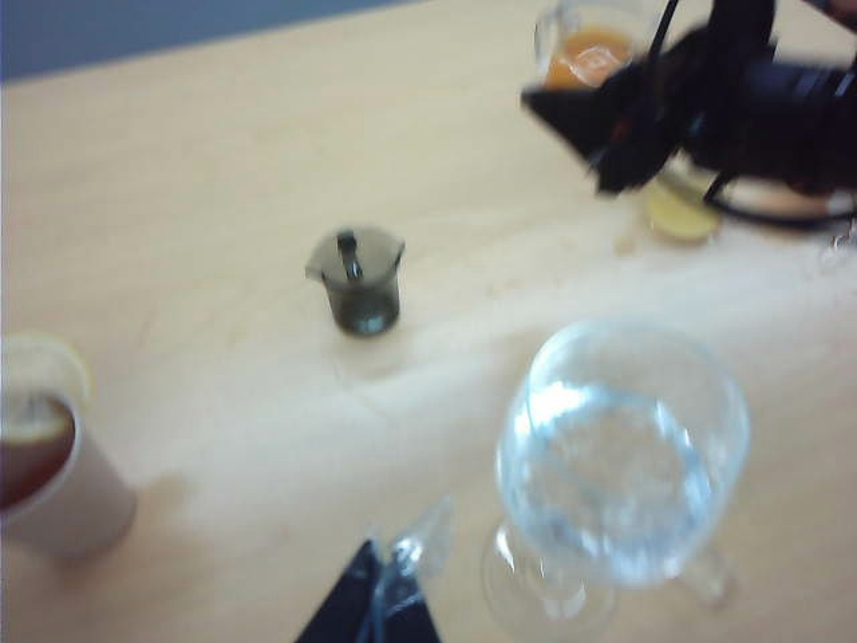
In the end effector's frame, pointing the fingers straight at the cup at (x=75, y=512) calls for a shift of 176 millimeters to the left and 153 millimeters down.
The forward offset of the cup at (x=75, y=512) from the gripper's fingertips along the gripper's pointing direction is 156 millimeters.
